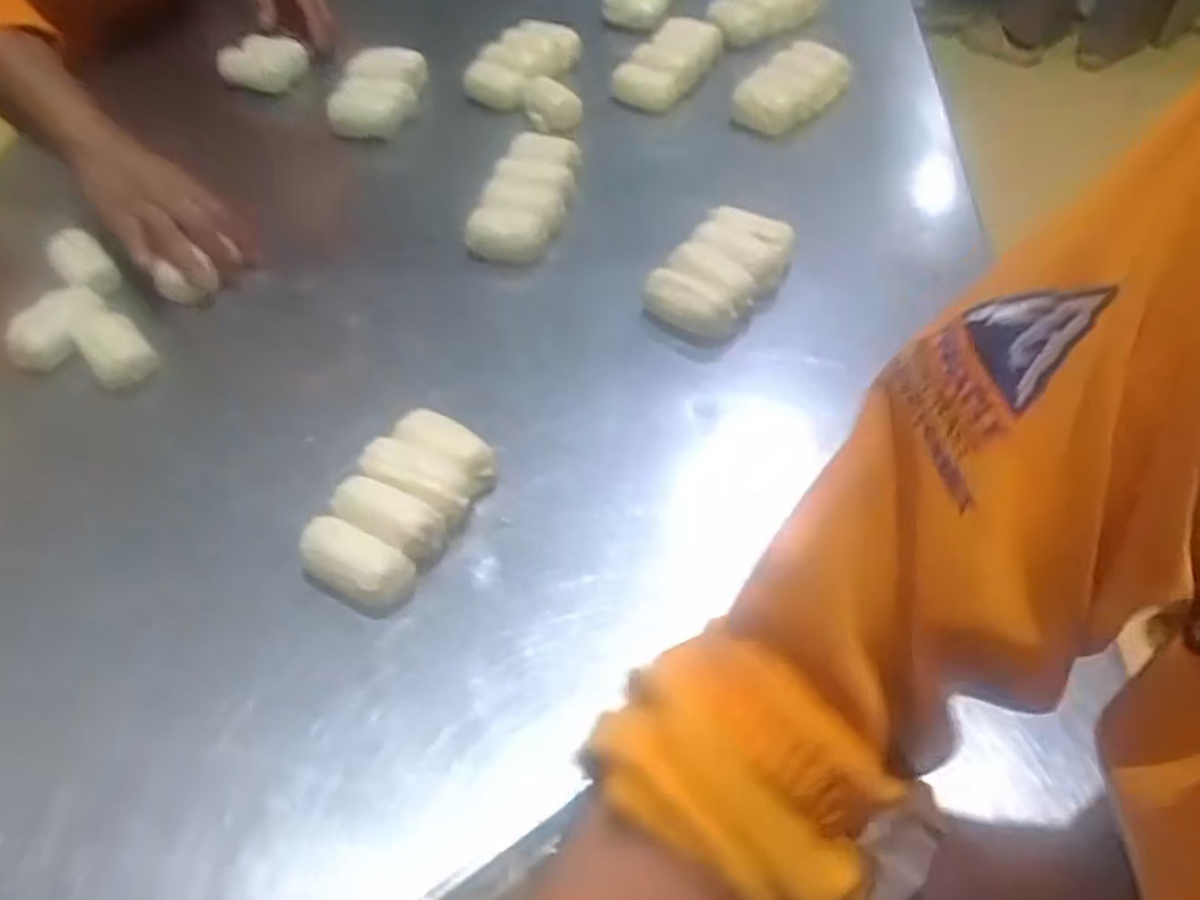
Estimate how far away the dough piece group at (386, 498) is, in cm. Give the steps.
Edges: (462, 423), (333, 594)
True size ≈ 15.1 cm
Apparent size = √((462 - 333)² + (594 - 423)²) = 214 px
Focal length ≈ 880 px
Distance from the camera = focal length × true size / apparent size = 880 × 15.1 / 214 = 62.1 cm
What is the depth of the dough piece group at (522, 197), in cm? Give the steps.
Edges: (558, 136), (495, 262)
True size ≈ 13.6 cm
Apparent size = √((558 - 495)² + (262 - 136)²) = 141 px
Distance from the camera = focal length × true size / apparent size = 880 × 13.6 / 141 = 84.9 cm
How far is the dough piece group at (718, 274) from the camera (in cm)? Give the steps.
Edges: (771, 217), (670, 329)
True size ≈ 13.0 cm
Apparent size = √((771 - 670)² + (329 - 217)²) = 151 px
Distance from the camera = focal length × true size / apparent size = 880 × 13.0 / 151 = 75.8 cm
